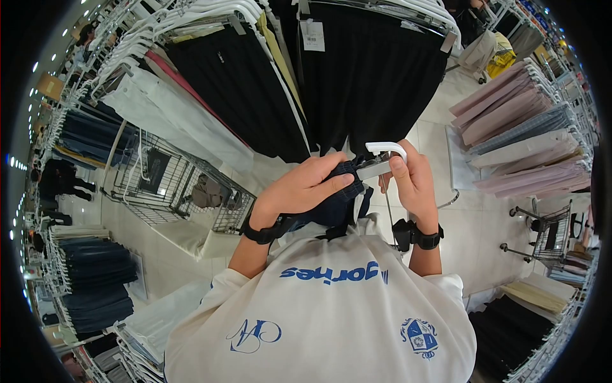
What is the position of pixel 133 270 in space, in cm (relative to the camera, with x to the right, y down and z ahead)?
(-183.1, 83.9, 131.9)

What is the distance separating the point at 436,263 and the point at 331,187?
0.28 metres

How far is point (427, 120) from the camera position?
1.35 metres

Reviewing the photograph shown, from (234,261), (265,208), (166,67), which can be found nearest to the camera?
(265,208)

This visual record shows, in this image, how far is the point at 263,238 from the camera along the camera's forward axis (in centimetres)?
31.3

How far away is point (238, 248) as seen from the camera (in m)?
0.32

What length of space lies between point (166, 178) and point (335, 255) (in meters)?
1.15

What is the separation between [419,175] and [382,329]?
0.21 metres

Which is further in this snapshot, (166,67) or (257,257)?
(166,67)

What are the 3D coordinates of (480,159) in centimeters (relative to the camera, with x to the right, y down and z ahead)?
(118.6, -21.2, 94.5)

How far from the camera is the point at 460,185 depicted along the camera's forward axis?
124.8 cm

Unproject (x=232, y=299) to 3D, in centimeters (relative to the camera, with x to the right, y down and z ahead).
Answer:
(-11.4, 16.6, 25.2)

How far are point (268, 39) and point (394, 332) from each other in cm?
62.1

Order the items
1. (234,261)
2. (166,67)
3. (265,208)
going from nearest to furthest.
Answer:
1. (265,208)
2. (234,261)
3. (166,67)

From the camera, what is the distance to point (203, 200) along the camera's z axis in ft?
3.19

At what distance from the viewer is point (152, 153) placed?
33.72 inches

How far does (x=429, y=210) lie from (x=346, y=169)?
0.15 metres

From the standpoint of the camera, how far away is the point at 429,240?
0.946 ft

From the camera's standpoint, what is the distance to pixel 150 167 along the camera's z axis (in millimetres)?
863

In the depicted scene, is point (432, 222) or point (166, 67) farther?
point (166, 67)

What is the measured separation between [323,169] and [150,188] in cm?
114.8

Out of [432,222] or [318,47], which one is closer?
[432,222]

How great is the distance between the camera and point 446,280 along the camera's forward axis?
273 millimetres
